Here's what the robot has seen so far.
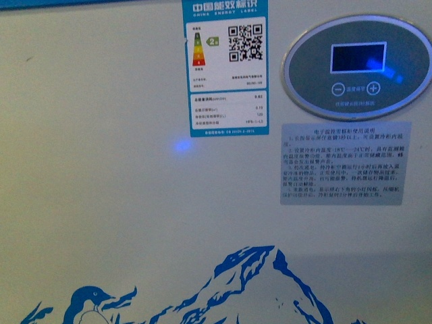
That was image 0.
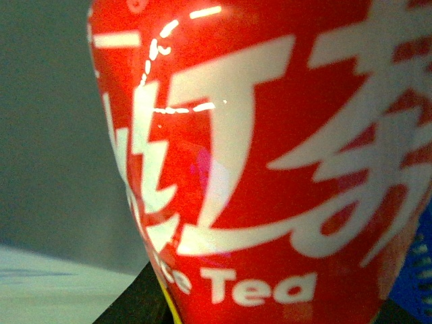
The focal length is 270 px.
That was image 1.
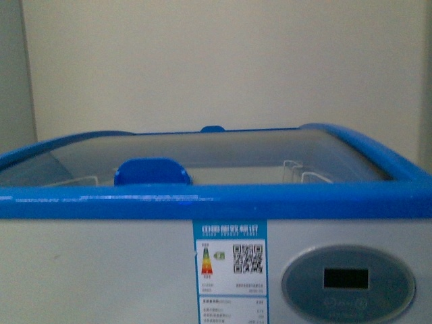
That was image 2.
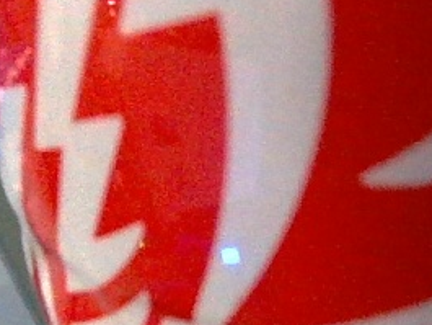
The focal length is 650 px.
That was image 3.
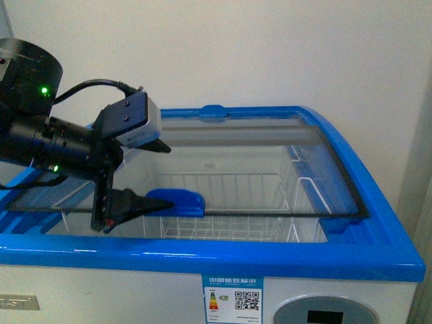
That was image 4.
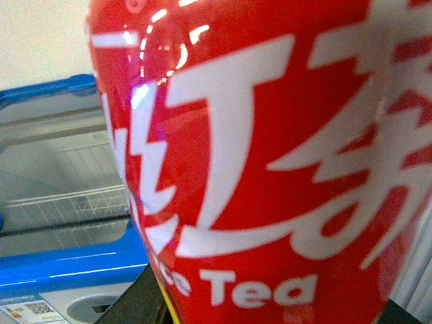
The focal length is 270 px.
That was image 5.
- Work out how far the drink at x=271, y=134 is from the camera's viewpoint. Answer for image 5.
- The z-distance from the camera to the drink at x=271, y=134 is 5.1cm.
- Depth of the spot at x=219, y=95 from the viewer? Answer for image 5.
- The range from the camera to the spot at x=219, y=95 is 5.0cm.
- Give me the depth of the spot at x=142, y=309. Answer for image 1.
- In camera coordinates, the spot at x=142, y=309 has a depth of 6.1cm.
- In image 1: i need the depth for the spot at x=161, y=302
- The spot at x=161, y=302 is at a depth of 6.4cm.
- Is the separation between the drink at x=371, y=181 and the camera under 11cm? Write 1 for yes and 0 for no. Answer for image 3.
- 1
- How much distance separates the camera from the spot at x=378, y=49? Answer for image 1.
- Looking through the camera, the spot at x=378, y=49 is about 4.8cm away.
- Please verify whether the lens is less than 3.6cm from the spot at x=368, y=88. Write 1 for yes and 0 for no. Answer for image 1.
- 0
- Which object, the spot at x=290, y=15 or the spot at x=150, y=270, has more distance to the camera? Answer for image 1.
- Of the spot at x=290, y=15 and the spot at x=150, y=270, the more remote from the camera is the spot at x=150, y=270.
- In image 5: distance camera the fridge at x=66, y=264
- The z-distance from the camera to the fridge at x=66, y=264 is 31.3cm.
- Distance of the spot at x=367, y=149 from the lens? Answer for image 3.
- The spot at x=367, y=149 lies at roughly 4.8cm from the camera.
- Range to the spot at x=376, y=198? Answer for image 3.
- From the lens, the spot at x=376, y=198 is about 4.9cm away.
